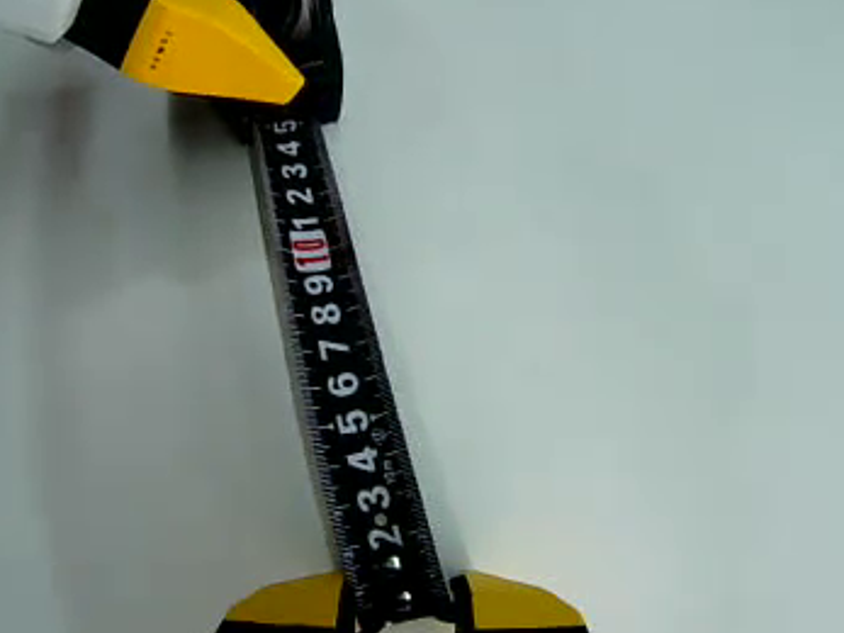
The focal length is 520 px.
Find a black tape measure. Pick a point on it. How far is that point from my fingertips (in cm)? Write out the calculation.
Where the fingertips would meet: pixel (420, 554), depth ≈ 12.5 cm
Black tape measure: pixel (356, 439), depth ≈ 11.4 cm
Ahead = object depth - fingertip depth = 11.4 - 12.5 = -1.1 cm
Right of the fingertips ≈ -1.5 cm
Down from the fingertips ≈ -3.5 cm
Distance = √(ahead² + right² + down²) = √((-1.1)² + (-1.5)² + (-3.5)²) = 4.0 cm
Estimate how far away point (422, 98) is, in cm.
17.3
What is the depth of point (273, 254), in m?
0.144
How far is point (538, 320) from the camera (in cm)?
14.7
